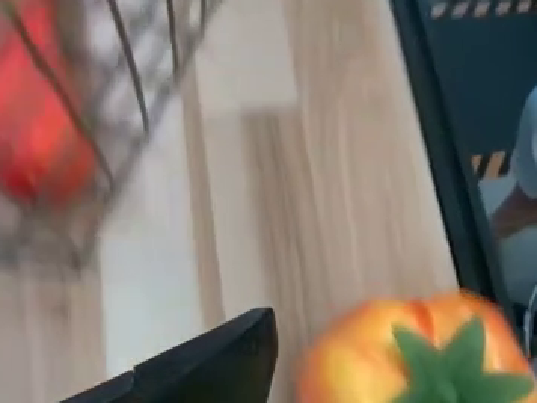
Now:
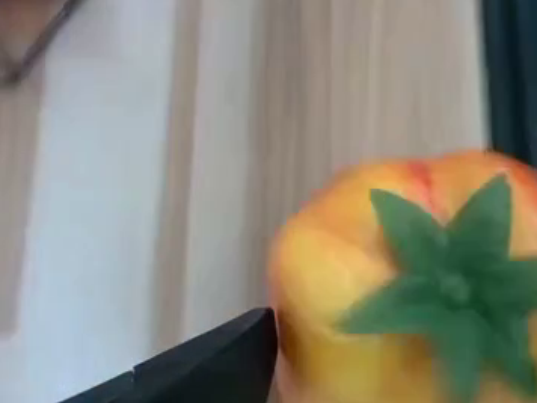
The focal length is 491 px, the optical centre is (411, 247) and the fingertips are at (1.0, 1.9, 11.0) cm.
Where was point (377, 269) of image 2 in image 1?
[392, 379]
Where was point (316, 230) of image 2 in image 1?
[345, 347]
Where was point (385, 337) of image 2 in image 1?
out of view
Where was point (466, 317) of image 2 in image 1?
out of view
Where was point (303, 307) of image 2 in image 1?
out of view
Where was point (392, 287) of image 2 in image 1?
[403, 392]
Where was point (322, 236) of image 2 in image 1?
[350, 352]
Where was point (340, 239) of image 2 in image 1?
[363, 355]
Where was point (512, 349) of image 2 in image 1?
out of view
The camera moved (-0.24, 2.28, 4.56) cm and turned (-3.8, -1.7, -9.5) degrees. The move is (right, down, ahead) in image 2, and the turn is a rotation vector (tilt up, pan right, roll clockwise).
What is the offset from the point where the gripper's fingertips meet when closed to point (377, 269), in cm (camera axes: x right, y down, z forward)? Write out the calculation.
Match in image 1: (392, 379)
Lens distortion: small
Without the rotation = (392, 379) rotated by (3.8, 1.7, 9.5) degrees = (388, 341)
Shift in y = 341 - 269 = 72 px
Pixels from centre = 341 - 247 = 94 px
Depth = (focal length * move down - pixels from centre * move ahead) / shift = (491 * 2.28 - 94 * 4.56) / 72 = (1119.48 - 428.64) / 72 = 690.84 / 72 = 9.6 cm
Right of the camera = (x - centre x) * depth / focal length = (377 - 411) * 9.6 / 491 = -0.7 cm
Down from the camera = (y - centre y) * depth / focal length = (269 - 247) * 9.6 / 491 = 0.4 cm
From the fingertips = (right, down, depth) - fingertips = (-0.7, 0.4, 9.6) - (1.0, 1.9, 11.0) = (-1.7, -1.5, -1.4) cm
Would closing now pinch that exact spot? no
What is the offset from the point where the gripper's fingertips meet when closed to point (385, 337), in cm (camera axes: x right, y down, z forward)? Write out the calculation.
Match in image 1: out of view, so can't triangulate
Depth by eye ≈ 9.2 cm
Right of the camera = (x - centre x) * depth / focal length = (385 - 411) * 9.2 / 491 = -0.5 cm
Down from the camera = (y - centre y) * depth / focal length = (337 - 247) * 9.2 / 491 = 1.7 cm
From the fingertips = (right, down, depth) - fingertips = (-0.5, 1.7, 9.2) - (1.0, 1.9, 11.0) = (-1.5, -0.2, -1.8) cm
Would closing now pinch that exact spot? yes
